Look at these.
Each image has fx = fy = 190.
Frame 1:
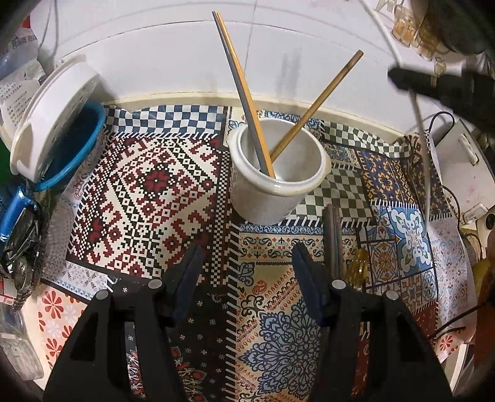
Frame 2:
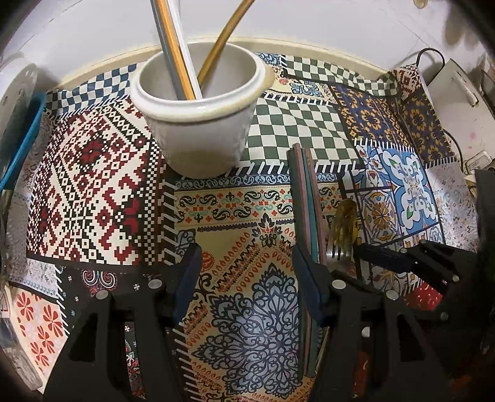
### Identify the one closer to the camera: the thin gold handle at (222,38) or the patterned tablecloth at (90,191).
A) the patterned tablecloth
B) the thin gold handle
B

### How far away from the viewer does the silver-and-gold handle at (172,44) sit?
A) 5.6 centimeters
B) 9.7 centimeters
B

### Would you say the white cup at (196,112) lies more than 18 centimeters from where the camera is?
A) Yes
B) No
B

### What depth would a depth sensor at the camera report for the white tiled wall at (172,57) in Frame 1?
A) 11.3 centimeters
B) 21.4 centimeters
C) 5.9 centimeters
B

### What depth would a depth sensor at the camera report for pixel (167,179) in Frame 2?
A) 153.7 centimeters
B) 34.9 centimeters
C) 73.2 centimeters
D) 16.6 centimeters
D

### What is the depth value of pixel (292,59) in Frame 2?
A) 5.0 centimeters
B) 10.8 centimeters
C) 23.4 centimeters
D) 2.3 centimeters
C

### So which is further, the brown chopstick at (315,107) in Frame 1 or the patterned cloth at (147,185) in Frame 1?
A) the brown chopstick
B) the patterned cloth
B

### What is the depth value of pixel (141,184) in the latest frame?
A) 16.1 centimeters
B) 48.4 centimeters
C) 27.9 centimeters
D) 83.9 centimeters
A

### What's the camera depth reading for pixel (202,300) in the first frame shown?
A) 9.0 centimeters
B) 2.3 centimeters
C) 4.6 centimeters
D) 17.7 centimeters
D

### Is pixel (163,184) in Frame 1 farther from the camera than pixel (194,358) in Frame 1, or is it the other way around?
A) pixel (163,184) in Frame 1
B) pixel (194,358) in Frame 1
A

